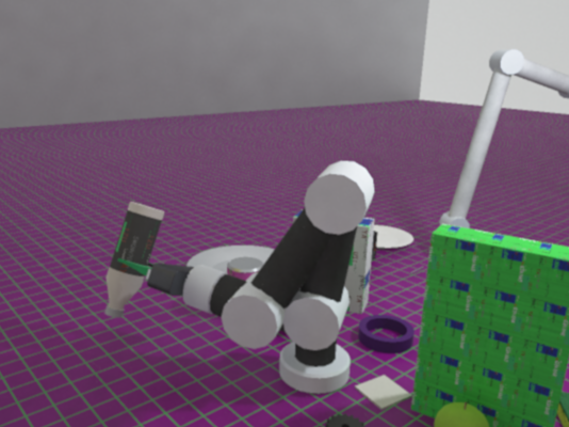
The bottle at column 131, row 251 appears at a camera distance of 35 in.
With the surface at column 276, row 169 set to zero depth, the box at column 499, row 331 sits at -67 in.
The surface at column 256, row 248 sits 55 in from the camera.
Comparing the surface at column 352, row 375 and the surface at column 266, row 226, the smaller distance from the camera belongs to the surface at column 352, row 375.
